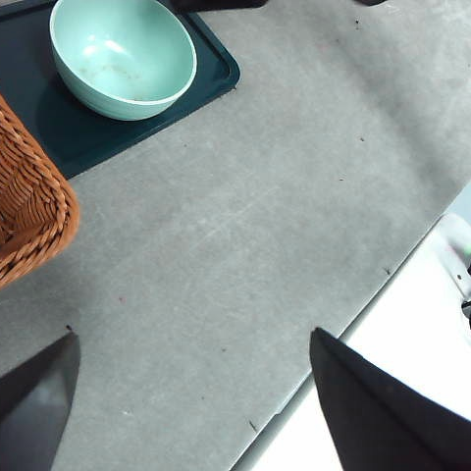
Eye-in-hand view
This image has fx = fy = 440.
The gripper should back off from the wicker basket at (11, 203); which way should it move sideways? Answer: right
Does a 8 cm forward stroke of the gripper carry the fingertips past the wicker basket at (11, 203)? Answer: no
